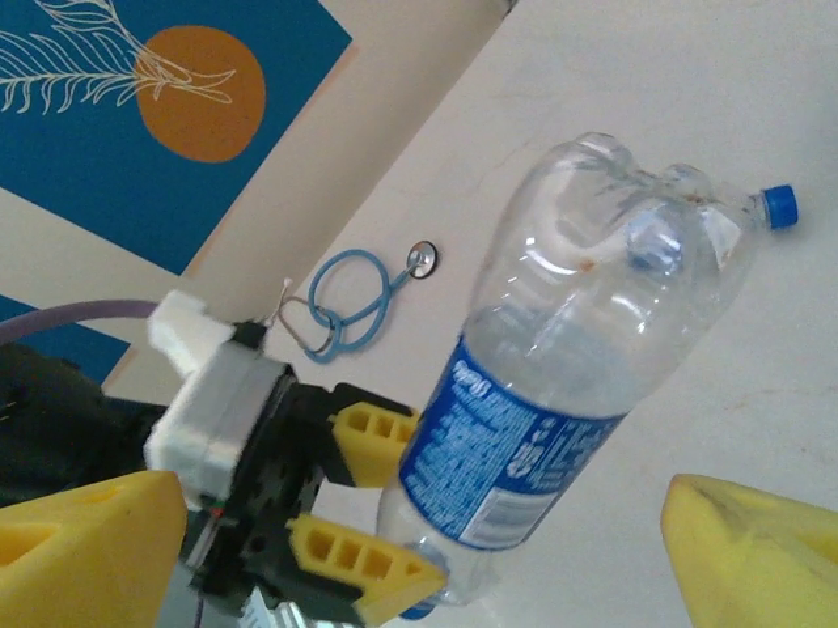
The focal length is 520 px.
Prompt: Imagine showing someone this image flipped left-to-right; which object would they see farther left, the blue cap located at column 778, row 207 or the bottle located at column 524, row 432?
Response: the blue cap

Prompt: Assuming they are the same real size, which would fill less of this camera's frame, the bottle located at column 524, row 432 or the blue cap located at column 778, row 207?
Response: the blue cap

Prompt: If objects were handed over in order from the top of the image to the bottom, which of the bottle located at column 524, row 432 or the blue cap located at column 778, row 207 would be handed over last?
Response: the bottle

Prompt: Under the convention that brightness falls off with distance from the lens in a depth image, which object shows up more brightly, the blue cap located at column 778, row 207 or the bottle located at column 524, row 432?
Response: the bottle

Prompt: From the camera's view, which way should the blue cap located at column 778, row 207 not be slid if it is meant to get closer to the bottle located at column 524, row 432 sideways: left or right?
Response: right

